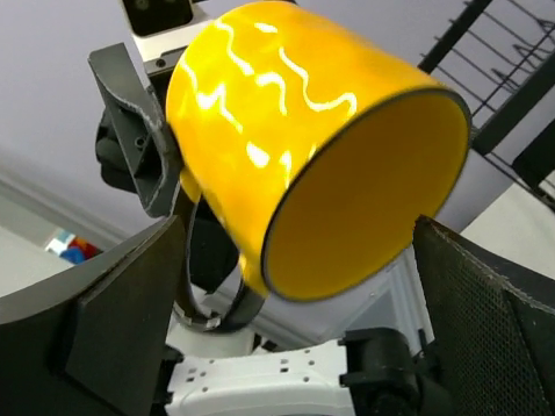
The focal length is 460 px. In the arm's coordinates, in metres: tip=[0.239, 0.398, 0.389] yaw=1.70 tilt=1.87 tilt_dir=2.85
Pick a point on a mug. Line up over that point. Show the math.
Mug: pixel (303, 143)
Going straight down, the gripper lands at: (296, 217)
Error right in the picture ≈ 0.025 m
Error up in the picture ≈ -0.012 m (as if seen from straight overhead; perspective puts the point's pixel above the landing spot)
Picture right, in the arm's axes = (cos(yaw), sin(yaw)) = (cos(1.70), sin(1.70)) = (-0.129, 0.992)
Picture up, in the arm's axes = (-sin(yaw), cos(yaw)) = (-0.992, -0.129)
Move = error right × picture right + error up × picture up = 0.025 × (-0.129, 0.992) + (-0.012) × (-0.992, -0.129) = (0.009, 0.026) m
Goal = tip + move = (0.239, 0.398) + (0.009, 0.026) = (0.248, 0.424) m
Distance to move = √(0.009² + 0.026²) = 0.028 m
Already lined up (within 0.02 m)? 0.028 ≥ 0.02, so no
